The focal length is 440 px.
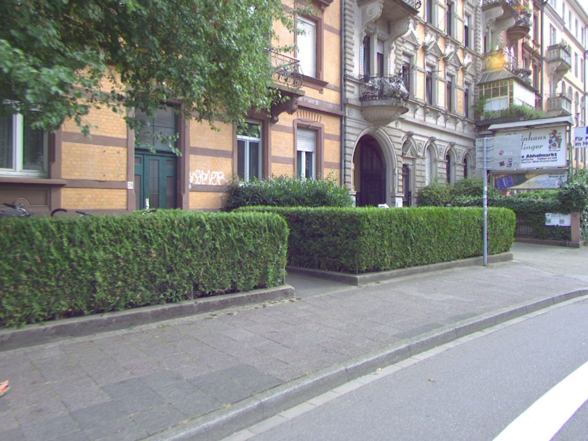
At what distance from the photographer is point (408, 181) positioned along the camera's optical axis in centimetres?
2018

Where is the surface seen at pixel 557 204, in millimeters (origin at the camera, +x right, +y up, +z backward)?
(9628, 579, -16751)

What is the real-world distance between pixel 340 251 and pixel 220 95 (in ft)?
12.2

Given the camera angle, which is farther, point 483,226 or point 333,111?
point 333,111

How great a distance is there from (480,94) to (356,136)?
1223 centimetres

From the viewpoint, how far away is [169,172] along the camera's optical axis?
11172mm

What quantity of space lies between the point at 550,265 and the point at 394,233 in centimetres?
557

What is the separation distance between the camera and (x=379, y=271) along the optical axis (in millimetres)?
8055

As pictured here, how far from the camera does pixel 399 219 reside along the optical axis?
27.3ft

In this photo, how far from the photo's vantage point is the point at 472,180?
72.3ft

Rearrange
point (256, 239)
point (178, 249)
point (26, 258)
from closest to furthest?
point (26, 258) < point (178, 249) < point (256, 239)

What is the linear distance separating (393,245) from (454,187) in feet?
47.5

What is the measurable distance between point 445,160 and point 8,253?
69.1ft

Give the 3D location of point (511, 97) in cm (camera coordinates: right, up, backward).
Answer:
(1156, 633, -2394)

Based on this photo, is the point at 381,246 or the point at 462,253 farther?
the point at 462,253

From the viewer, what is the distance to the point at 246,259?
604cm

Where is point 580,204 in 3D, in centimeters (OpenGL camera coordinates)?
(1008, 55, -1618)

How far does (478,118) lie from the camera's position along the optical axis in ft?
81.2

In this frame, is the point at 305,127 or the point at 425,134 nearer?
the point at 305,127

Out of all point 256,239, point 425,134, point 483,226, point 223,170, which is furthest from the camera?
point 425,134

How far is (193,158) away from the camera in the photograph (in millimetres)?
11413

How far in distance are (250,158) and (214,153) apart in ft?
5.73

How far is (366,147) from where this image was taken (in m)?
19.7
